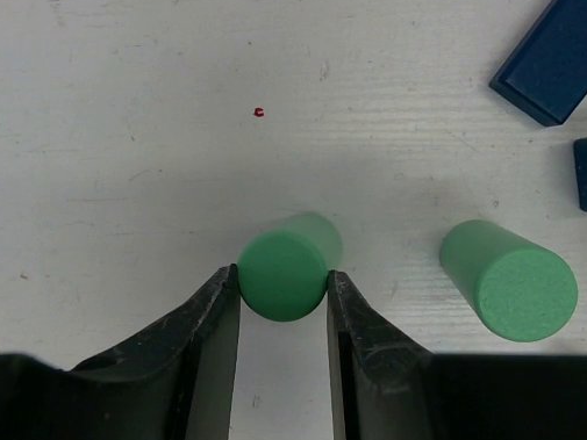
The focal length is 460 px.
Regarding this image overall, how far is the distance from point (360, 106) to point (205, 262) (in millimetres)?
97

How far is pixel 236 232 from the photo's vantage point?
0.666 feet

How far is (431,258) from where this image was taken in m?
0.193

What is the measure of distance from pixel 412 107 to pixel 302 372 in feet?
0.411

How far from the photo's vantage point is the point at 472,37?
181 mm

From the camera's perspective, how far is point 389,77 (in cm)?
18.7

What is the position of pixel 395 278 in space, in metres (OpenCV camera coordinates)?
(0.044, 0.025, 0.196)

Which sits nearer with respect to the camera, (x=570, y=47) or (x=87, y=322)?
(x=570, y=47)

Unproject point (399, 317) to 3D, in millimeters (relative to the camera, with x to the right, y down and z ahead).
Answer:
(46, 43, 198)

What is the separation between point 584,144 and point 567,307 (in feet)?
0.245

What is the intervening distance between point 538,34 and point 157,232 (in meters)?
0.173

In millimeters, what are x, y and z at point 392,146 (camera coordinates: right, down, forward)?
(41, -30, 190)

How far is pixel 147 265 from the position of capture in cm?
21.0

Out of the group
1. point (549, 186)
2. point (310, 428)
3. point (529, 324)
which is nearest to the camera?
point (529, 324)

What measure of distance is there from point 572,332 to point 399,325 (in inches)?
2.86

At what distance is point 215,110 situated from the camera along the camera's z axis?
198 mm

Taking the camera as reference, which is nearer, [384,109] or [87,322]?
[384,109]

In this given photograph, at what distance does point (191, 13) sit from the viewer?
0.194 metres

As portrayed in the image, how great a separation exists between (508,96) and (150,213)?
0.158 metres

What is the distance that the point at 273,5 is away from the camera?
0.621 feet

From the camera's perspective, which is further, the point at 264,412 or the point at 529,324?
the point at 264,412

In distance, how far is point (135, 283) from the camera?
212mm

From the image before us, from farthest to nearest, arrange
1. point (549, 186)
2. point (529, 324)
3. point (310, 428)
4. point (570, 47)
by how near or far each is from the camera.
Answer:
point (310, 428)
point (549, 186)
point (570, 47)
point (529, 324)
